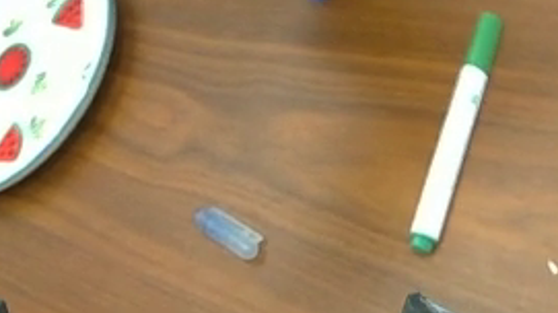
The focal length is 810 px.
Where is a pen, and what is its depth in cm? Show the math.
Pixel: (472, 79)
Endpoints: (419, 253), (493, 15)
Apparent size = sqrt((493 - 419)^2 + (253 - 15)^2) = 249 px
True size ≈ 12.4 cm
Distance from the camera = focal length * true size / apparent size = 810 * 12.4 / 249 = 40.3 cm
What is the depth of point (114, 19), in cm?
53.1
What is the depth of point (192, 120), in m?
0.482
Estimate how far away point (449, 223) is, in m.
0.375
